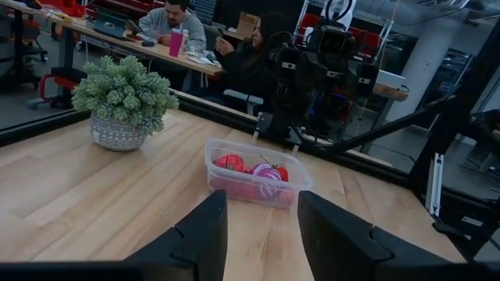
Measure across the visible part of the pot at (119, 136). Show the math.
True span ≈ 8.3 cm
Edge pixels: (90, 127), (142, 142)
Apparent span = sqrt((142 - 90)^2 + (142 - 127)^2) = 54 px
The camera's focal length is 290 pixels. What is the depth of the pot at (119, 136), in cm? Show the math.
Distance from the camera = focal length * true span / apparent span = 290 * 8.3 / 54 = 44.6 cm
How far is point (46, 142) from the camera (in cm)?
44.1
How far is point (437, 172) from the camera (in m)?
0.665
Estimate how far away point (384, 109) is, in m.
2.539
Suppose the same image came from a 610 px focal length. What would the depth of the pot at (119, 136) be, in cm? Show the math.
Distance from the camera = focal length * true span / apparent span = 610 * 8.3 / 54 = 93.8 cm
